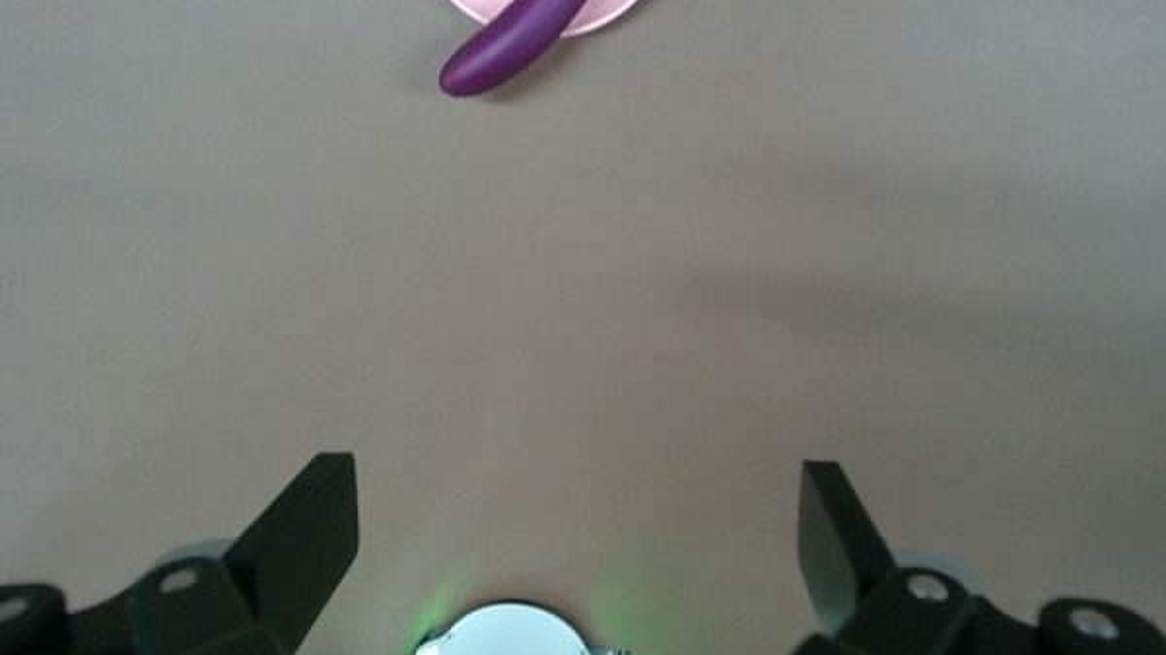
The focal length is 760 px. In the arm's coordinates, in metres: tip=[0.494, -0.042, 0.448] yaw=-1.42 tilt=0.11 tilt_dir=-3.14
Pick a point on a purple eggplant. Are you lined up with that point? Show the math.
Purple eggplant: at (525, 30)
Spot straight below the gripper: (623, 185)
Offset right in the picture ~ -0.063 m
Offset up in the picture ~ 0.120 m
Picture right, in the arm's axes = (cos(yaw), sin(yaw)) = (cos(-1.42), sin(-1.42)) = (0.150, -0.989)
Picture up, in the arm's axes = (-sin(yaw), cos(yaw)) = (0.989, 0.150)
Move = offset right * picture right + offset up * picture up = -0.063 * (0.150, -0.989) + 0.120 * (0.989, 0.150) = (0.109, 0.080) m
New position = tip + move = (0.494, -0.042) + (0.109, 0.080) = (0.603, 0.038) m
Length of the move = sqrt(0.109**2 + 0.080**2) = 0.135 m
Lined up (within 0.02 m)? 0.135 >= 0.02, so no
